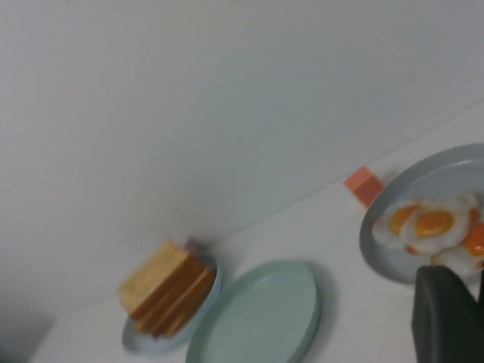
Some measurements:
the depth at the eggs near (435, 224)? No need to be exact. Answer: 45 cm
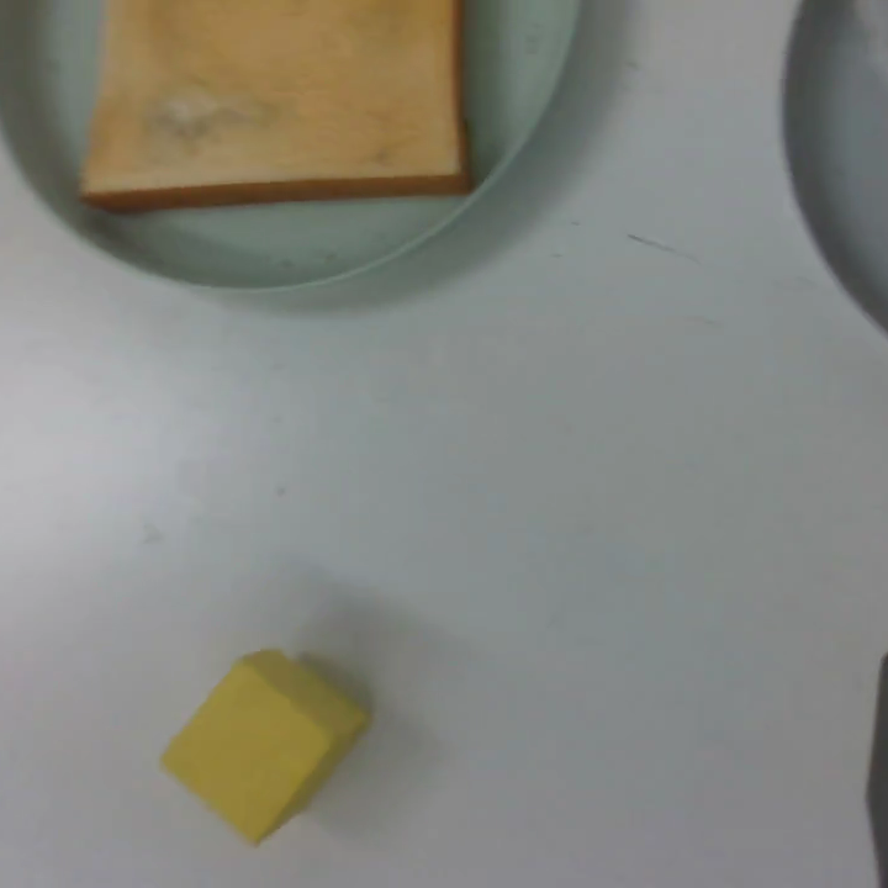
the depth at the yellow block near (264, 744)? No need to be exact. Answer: 30 cm
